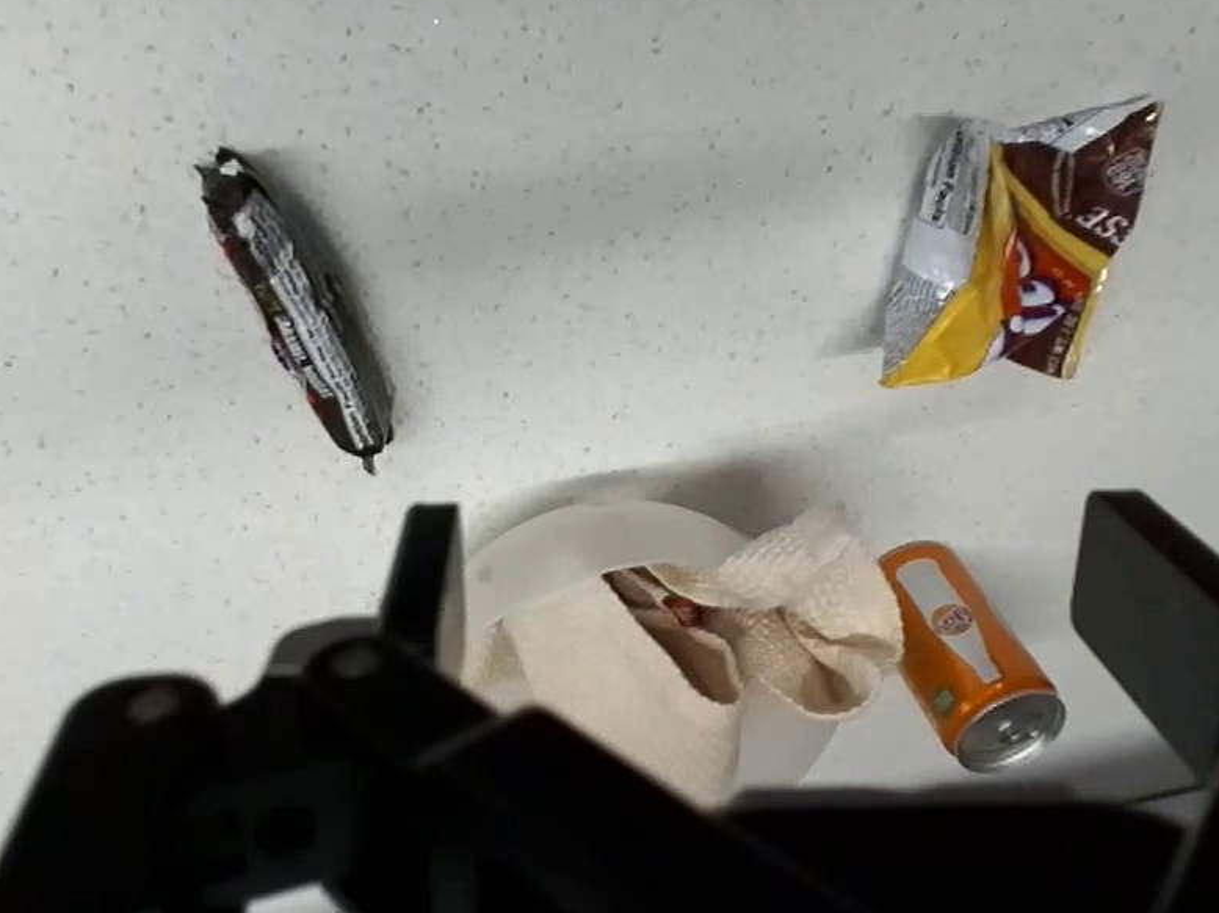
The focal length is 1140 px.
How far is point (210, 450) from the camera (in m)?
0.46
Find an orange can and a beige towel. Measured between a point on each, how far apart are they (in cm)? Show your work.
Orange can: at (994, 707), depth ≈ 50.5 cm
Beige towel: at (652, 660), depth ≈ 45.0 cm
Difference in the image plane ≈ 15.9 cm
Depth difference = 50.5 − 45.0 = 5.5 cm
Straight-line distance = √(difference in the image plane² + depth difference²) = √(15.9² + 5.5²) = 16.8 cm
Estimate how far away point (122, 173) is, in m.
0.39
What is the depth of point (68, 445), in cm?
44.7
